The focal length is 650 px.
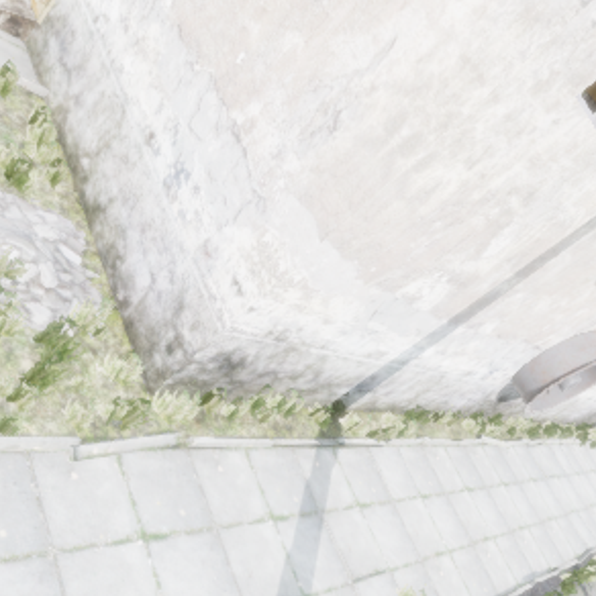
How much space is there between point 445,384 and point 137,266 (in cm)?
643

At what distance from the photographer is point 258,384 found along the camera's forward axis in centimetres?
864

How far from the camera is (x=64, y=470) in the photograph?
616 cm

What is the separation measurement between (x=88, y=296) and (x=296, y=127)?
3008 millimetres

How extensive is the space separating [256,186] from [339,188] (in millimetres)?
1108

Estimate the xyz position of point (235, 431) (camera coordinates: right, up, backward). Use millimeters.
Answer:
(-811, -1780, -8417)

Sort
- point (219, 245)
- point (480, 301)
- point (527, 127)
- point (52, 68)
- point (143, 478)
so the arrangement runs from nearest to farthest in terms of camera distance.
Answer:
1. point (527, 127)
2. point (143, 478)
3. point (219, 245)
4. point (480, 301)
5. point (52, 68)

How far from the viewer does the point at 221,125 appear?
25.2 feet

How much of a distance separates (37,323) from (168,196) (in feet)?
7.02

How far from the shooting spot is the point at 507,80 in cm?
564

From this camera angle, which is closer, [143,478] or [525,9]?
[525,9]

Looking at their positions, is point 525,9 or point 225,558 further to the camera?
point 225,558

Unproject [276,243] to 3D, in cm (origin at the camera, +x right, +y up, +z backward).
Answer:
(-22, 52, -684)

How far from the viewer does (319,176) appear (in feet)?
21.8

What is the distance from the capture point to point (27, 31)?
1071 cm

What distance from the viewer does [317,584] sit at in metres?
7.66

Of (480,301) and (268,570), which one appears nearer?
(268,570)

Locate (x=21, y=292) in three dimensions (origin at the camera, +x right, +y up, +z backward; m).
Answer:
(-3.02, 0.02, -7.25)

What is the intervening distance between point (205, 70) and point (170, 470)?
183 inches

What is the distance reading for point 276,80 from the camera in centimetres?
725

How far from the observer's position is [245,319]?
7.11 meters

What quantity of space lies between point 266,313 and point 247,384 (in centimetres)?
168

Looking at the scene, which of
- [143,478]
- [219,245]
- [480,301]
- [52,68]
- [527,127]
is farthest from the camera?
[52,68]
